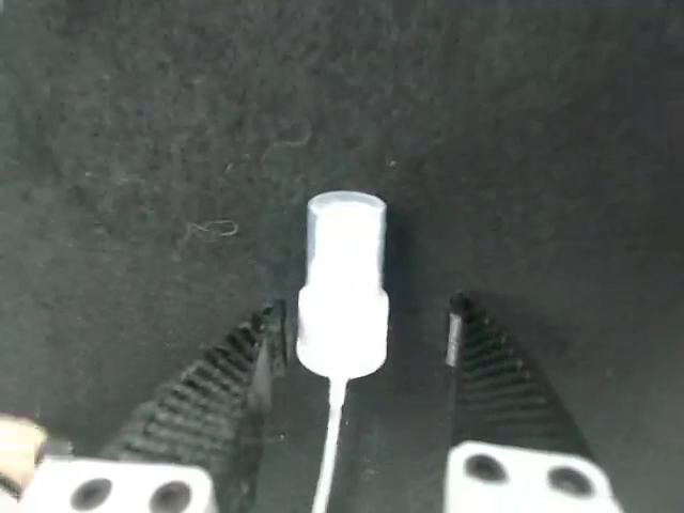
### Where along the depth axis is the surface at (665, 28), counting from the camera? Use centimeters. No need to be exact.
9 centimeters

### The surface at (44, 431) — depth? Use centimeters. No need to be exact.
17 centimeters

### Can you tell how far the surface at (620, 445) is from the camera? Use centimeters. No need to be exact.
15 centimeters

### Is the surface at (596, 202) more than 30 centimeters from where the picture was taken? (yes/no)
No

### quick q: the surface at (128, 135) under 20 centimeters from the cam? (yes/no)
Yes

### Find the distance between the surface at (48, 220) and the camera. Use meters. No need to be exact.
0.13 meters

